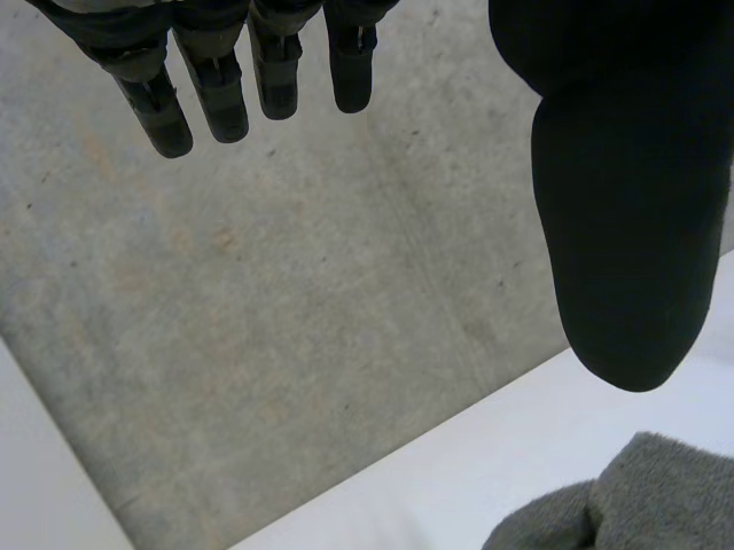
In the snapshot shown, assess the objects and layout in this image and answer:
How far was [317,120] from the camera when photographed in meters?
0.66

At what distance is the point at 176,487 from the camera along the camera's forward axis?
65.2 cm

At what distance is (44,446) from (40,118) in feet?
1.41

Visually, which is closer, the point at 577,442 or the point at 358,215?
the point at 577,442

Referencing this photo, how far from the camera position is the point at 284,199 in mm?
657

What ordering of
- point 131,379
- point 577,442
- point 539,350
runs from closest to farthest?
point 577,442 → point 131,379 → point 539,350

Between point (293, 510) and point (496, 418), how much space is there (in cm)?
33.6

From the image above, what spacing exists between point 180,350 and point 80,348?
13.2 centimetres

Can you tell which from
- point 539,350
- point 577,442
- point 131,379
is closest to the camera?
point 577,442

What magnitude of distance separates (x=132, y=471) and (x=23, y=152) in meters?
0.46

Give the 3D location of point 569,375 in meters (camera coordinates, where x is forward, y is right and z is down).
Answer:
(0.676, 0.304, 0.146)

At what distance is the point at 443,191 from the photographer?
27.52 inches

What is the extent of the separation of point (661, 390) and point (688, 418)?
0.06 meters

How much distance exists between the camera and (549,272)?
0.74 m

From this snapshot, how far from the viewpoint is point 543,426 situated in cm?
59.3

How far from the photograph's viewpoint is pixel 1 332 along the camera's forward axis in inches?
23.64

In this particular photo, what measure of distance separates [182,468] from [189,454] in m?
0.02

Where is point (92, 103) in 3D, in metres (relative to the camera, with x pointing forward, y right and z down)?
(0.603, -0.373, -0.237)

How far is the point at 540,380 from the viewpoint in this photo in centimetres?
69.9

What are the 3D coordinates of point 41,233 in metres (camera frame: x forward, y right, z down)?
(0.602, -0.440, -0.062)

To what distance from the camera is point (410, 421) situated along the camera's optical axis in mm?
711

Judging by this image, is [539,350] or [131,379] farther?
[539,350]
